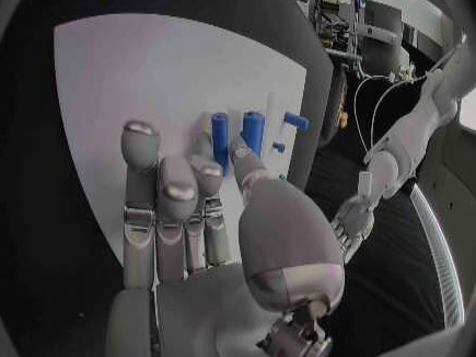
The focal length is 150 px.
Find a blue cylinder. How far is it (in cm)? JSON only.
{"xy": [253, 122], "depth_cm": 14.5}
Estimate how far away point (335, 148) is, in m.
2.531
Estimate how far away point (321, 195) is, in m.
1.360
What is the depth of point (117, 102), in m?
0.077
